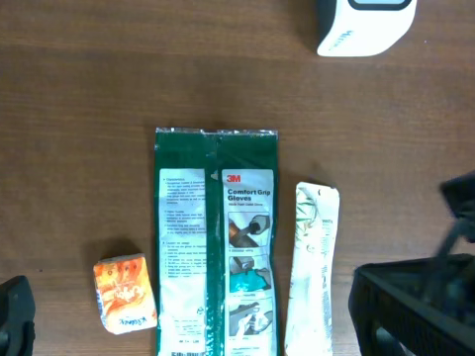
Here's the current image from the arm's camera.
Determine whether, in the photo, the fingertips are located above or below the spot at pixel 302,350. In the photo, the fingertips are above the spot at pixel 302,350.
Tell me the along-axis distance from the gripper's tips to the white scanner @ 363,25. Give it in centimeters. Estimated 30.4 cm.
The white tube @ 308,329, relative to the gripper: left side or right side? Right for the white tube @ 308,329.
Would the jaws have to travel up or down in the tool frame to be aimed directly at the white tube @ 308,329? Move down.
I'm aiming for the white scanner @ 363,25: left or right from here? I'm going with right.
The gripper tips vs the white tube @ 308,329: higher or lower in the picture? The gripper tips are higher in the picture.
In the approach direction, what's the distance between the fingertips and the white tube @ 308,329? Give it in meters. The white tube @ 308,329: 0.181 m.
